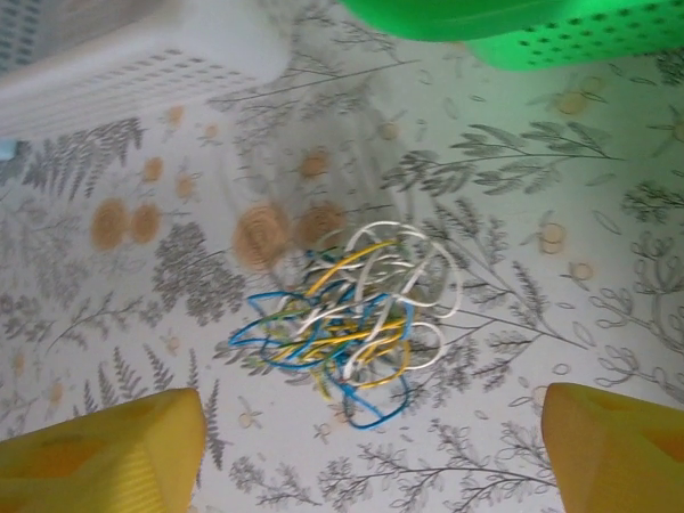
Best lateral move for the gripper to clear the white basket @ (x=105, y=45): right.
With respect to the green basket @ (x=526, y=17), the fingertips show up on the left side of the frame.
With the white basket @ (x=105, y=45) as reference, camera depth of the green basket @ (x=526, y=17): closer.
